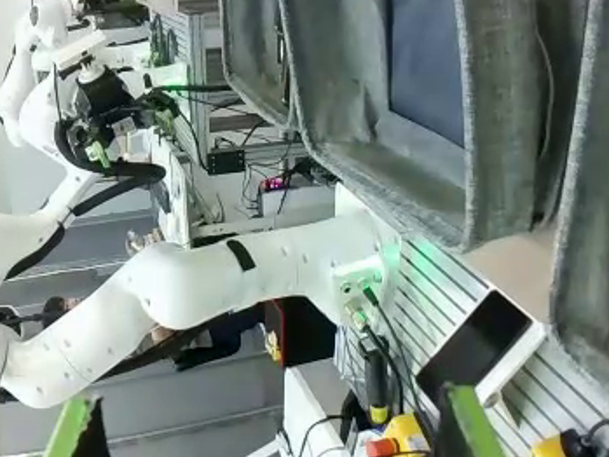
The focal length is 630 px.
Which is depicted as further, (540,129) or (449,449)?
(540,129)

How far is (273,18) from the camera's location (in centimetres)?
87.8

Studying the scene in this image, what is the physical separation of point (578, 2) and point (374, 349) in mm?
734

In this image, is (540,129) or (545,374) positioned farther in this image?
(545,374)

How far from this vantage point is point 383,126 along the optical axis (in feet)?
2.10

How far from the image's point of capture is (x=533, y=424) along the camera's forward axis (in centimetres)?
70.0

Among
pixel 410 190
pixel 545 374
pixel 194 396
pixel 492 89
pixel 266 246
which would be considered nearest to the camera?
pixel 492 89

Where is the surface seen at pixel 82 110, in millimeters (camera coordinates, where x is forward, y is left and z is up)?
(830, 308, 166)

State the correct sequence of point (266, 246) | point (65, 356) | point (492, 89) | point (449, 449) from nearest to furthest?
point (449, 449), point (492, 89), point (65, 356), point (266, 246)

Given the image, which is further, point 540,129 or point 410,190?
point 410,190

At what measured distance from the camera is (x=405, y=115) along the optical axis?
61.0 cm

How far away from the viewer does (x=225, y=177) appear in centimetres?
243.5

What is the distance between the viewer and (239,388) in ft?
13.64

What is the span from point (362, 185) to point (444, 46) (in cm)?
14.5

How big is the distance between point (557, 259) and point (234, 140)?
7.129 ft

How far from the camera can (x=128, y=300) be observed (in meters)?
0.91

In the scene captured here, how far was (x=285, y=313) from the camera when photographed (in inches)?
92.82

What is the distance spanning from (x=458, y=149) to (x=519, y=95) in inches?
6.36

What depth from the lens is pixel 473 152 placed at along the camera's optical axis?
0.38 meters

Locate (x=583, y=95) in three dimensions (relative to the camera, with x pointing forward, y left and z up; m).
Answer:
(0.285, -0.139, 0.065)

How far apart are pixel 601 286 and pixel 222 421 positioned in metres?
3.80

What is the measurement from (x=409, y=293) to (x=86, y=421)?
86.0 centimetres

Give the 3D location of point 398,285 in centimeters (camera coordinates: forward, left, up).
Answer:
(97.3, -14.8, -8.8)
